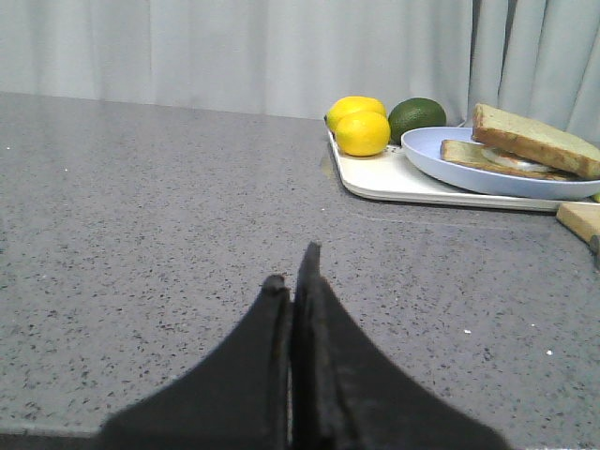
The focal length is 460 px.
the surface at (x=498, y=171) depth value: 0.488 m.
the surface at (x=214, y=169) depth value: 0.495 m.
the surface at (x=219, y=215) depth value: 0.386 m.
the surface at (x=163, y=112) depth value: 0.729 m.
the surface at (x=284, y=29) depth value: 0.729 m.
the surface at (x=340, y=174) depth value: 0.485 m.
